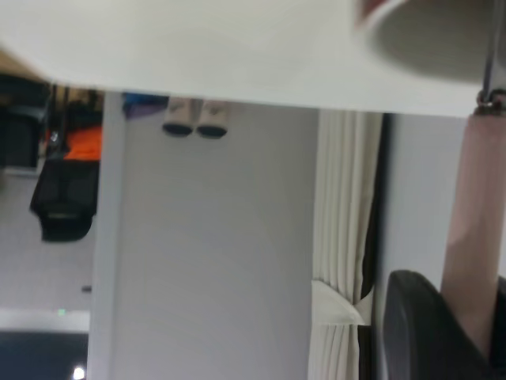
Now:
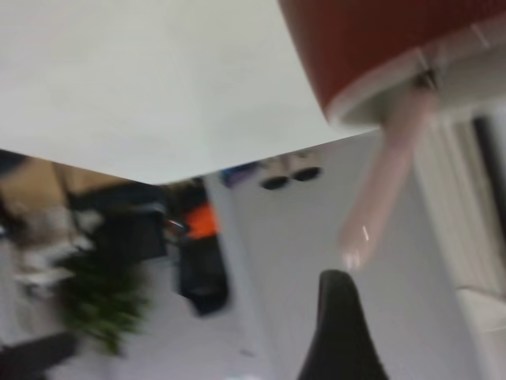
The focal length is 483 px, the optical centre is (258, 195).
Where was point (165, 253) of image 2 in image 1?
[34, 167]
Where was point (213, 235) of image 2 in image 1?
[92, 162]
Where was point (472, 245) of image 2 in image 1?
[338, 245]
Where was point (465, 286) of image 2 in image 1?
[319, 280]
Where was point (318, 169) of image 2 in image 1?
[224, 131]
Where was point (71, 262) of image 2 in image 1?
out of view
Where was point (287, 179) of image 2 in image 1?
[190, 130]
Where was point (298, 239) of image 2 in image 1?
[182, 193]
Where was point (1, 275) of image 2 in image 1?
out of view
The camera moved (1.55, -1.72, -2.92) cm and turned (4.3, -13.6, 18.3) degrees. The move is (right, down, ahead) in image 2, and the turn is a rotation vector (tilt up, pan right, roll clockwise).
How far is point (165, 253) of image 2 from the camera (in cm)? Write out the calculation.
Match in image 1: (34, 167)
Lens distortion: small
With the camera's turn undone = (34, 167) rotated by (-4.3, 13.6, -18.3) degrees = (167, 253)
Shift in x = 167 - 165 = 2 px, too small to triangulate
Depth by eye ≈ 339.5 cm
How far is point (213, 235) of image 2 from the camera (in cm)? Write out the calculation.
Match in image 1: (92, 162)
Lens distortion: small
With the camera's turn undone = (92, 162) rotated by (-4.3, 13.6, -18.3) degrees = (215, 232)
Shift in y = 232 - 235 = -3 px, too small to triangulate
Depth by eye ≈ 359.6 cm
